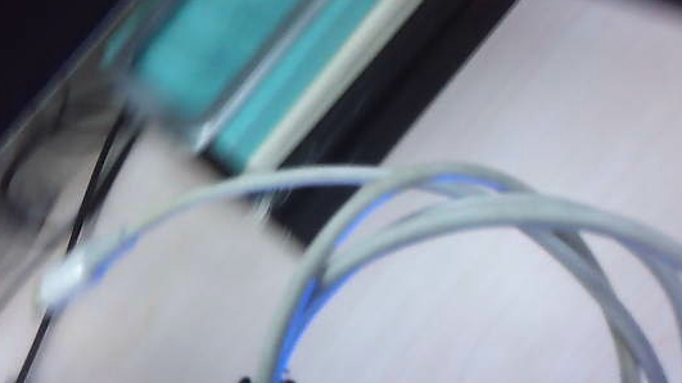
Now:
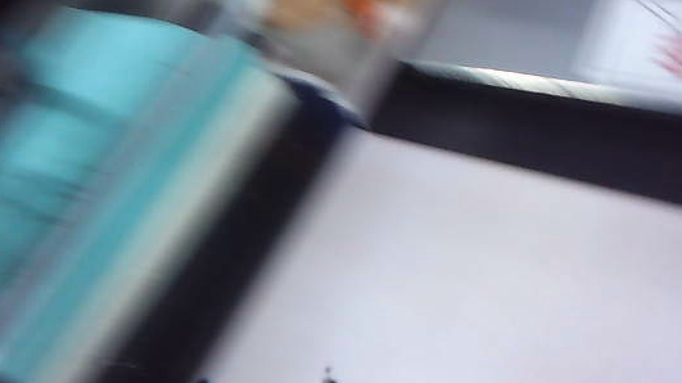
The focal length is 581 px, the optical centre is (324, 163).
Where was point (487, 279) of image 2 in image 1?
[646, 123]
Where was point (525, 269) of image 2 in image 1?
out of view
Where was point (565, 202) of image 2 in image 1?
out of view
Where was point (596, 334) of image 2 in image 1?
out of view
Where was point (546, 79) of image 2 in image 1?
out of view
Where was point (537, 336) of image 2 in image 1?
out of view
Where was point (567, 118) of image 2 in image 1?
out of view
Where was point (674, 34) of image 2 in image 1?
out of view
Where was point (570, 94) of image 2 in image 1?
out of view
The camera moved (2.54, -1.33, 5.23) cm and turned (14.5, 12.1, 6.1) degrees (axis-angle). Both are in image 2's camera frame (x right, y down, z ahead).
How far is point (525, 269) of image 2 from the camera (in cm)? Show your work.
Same point in image 1: out of view, so can't triangulate
Depth by eye: about 35.1 cm
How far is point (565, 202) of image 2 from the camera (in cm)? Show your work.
Same point in image 1: out of view, so can't triangulate
Depth by eye: about 36.9 cm
